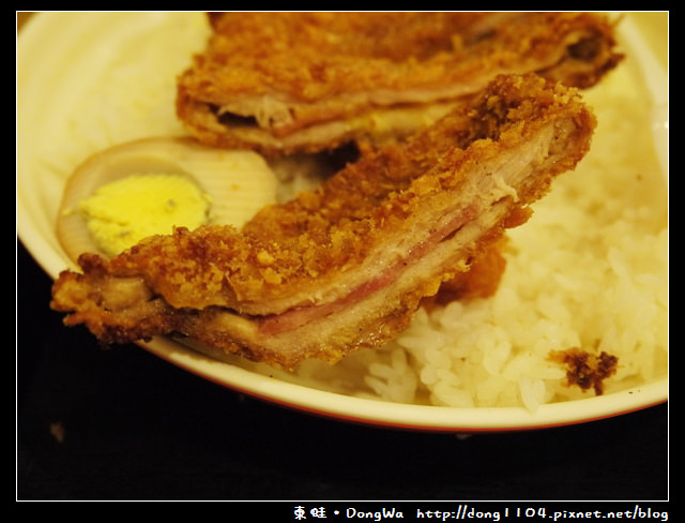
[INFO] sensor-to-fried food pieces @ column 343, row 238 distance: 196 millimetres
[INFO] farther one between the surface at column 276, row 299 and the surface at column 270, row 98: the surface at column 270, row 98
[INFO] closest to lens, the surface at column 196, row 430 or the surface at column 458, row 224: the surface at column 458, row 224
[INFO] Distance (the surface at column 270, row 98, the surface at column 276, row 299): 70 millimetres
